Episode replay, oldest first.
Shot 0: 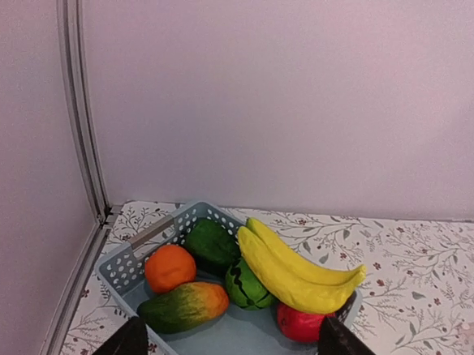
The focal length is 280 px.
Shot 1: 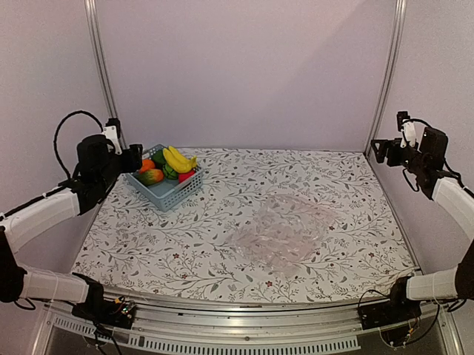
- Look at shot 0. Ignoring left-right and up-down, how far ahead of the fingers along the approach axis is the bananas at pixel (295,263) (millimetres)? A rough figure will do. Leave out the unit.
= 201
